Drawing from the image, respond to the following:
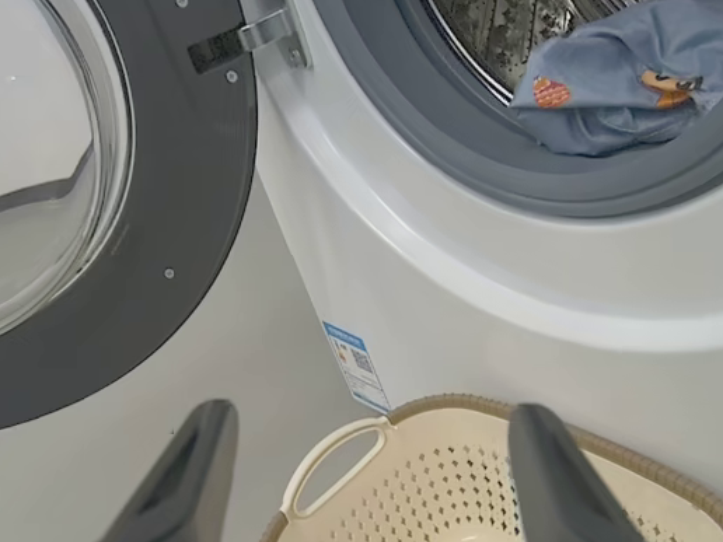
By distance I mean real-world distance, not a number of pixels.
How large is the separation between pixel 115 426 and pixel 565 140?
0.656m

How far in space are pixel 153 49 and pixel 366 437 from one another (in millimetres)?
350

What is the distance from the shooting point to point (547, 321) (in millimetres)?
445

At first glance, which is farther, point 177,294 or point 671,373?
point 177,294

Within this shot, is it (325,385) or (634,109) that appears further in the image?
(325,385)

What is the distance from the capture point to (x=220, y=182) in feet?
1.677

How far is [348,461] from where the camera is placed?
28.46 inches

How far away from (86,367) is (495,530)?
0.355m

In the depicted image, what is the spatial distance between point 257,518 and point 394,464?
191mm

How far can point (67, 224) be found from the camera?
0.460 metres

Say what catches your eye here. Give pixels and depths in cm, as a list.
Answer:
- basket (422, 493): 56.5 cm

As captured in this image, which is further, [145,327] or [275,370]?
[275,370]

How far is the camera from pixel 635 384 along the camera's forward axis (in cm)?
40.7

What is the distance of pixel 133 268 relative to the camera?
49.8 centimetres

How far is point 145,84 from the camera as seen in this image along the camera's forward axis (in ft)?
1.501

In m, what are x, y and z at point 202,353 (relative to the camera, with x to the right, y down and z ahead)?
(-0.217, 0.114, 0.928)

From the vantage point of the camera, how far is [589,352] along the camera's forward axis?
42.1cm

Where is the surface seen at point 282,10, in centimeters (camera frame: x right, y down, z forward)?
(-5.5, -18.1, 48.4)
